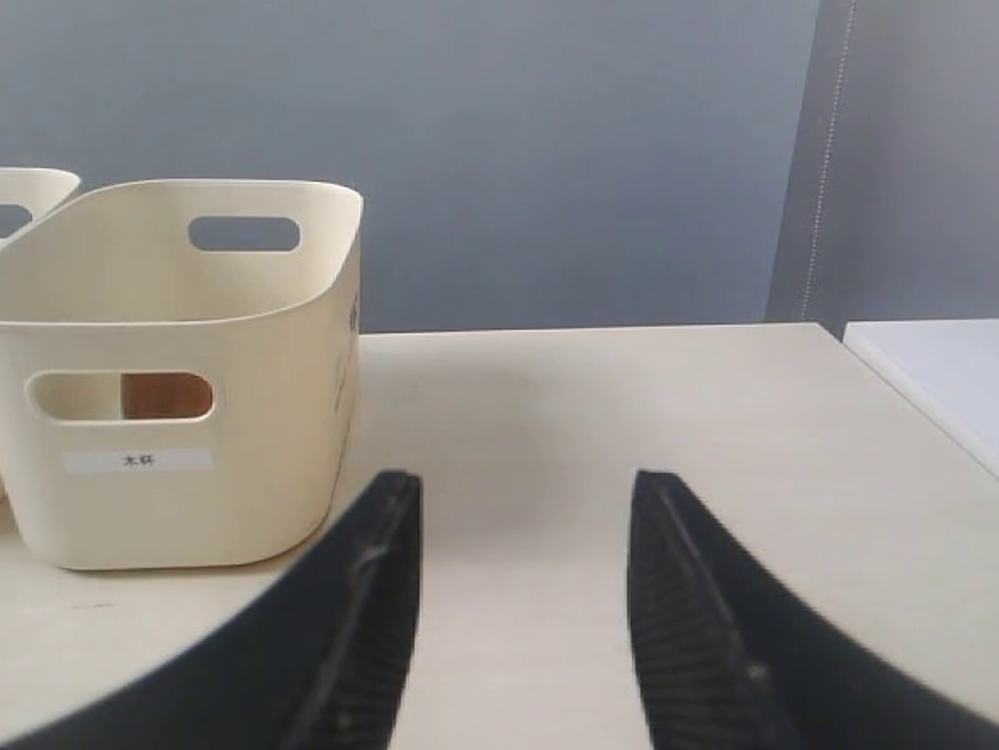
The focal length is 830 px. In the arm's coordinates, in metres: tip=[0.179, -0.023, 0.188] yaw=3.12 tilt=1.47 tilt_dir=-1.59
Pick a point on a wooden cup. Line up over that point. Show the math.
Wooden cup: at (158, 397)
Spot straight below the gripper: below the image
Error right in the image ~ -0.219 m
Error up in the image ~ 0.334 m
Image right, in the arm's axes = (cos(yaw), sin(yaw)) = (cos(3.12), sin(3.12)) = (-1.000, 0.022)
Image up, in the arm's axes = (-sin(yaw), cos(yaw)) = (-0.022, -1.000)
Move = error right * image right + error up * image up = -0.219 * (-1.000, 0.022) + 0.334 * (-0.022, -1.000) = (0.212, -0.339) m
New position = tip + move = (0.179, -0.023) + (0.212, -0.339) = (0.391, -0.362) m
Distance to move = sqrt(0.212**2 + (-0.339)**2) = 0.400 m
Lined up before moving (within 0.02 m)? 0.400 >= 0.02, so no
